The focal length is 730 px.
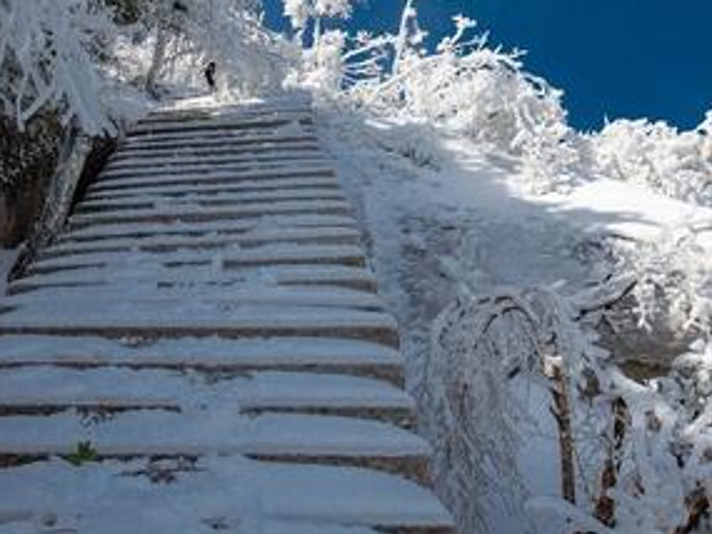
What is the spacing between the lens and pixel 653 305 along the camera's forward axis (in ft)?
22.3

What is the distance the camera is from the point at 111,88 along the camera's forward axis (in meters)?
8.18

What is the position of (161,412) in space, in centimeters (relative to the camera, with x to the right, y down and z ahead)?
(-82, 61, 303)

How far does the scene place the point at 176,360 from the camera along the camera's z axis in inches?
134

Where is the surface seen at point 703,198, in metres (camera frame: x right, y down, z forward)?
(6.74, -1.38, 14.88)

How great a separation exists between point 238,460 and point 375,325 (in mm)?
1139

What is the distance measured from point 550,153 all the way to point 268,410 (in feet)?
24.6

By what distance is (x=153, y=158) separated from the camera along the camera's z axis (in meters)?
6.95

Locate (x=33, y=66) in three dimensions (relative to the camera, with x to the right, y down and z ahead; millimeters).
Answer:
(-1952, -1217, 4223)

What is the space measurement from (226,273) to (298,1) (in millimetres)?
20179

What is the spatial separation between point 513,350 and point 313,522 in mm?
1912

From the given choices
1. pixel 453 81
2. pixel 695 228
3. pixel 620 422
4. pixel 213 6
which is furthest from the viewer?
pixel 453 81

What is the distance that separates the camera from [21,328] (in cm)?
372

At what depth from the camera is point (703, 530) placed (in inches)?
115

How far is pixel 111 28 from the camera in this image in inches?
302

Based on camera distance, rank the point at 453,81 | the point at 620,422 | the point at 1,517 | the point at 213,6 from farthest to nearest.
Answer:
the point at 453,81 > the point at 213,6 > the point at 620,422 > the point at 1,517

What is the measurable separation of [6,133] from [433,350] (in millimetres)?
3651

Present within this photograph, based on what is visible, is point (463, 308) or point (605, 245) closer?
point (463, 308)

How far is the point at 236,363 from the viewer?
3.41 m

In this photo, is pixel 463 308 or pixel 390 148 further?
pixel 390 148

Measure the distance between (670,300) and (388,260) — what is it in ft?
8.34

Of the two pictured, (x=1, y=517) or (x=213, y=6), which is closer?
(x=1, y=517)

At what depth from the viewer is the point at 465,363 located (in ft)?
13.0
